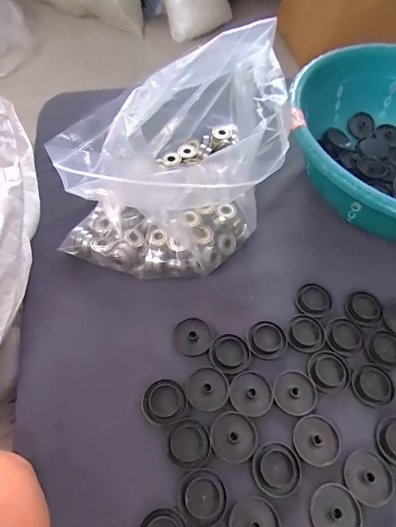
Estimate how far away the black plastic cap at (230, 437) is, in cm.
25.7
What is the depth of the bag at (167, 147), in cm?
31.1
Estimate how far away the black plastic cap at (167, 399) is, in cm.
26.8
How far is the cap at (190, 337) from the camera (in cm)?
29.7
